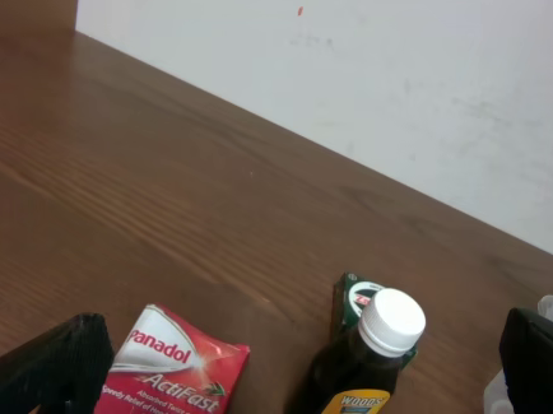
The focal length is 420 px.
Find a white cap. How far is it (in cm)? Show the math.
Location: (393, 320)
Opposite edges: (373, 349), (410, 297)
Size in pixels = √((410 - 373)² + (349 - 297)²) = 64 px
Real size ≈ 3.3 cm
Distance = focal length · real size / size in pixels = 420 · 3.3 / 64 = 21.7 cm
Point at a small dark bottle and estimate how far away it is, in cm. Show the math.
Location: (348, 386)
Opposite edges: (329, 343), (396, 383)
Size in pixels = √((396 - 329)² + (383 - 343)²) = 78 px
Real size ≈ 4.0 cm
Distance = focal length · real size / size in pixels = 420 · 4.0 / 78 = 21.5 cm
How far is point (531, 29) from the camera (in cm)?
49.2
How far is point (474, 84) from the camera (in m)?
0.53
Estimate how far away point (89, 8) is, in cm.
65.0
